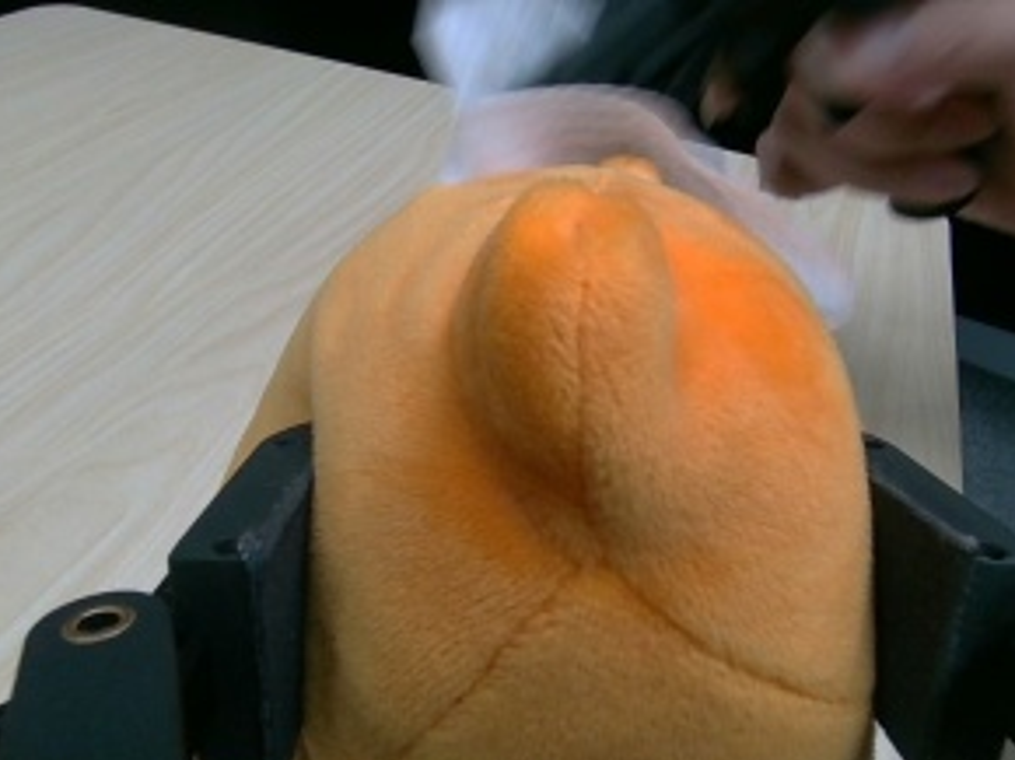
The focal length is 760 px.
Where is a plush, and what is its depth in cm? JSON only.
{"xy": [558, 372], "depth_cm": 6.5}
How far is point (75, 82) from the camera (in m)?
0.43
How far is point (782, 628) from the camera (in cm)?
7.0
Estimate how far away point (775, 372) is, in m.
0.07
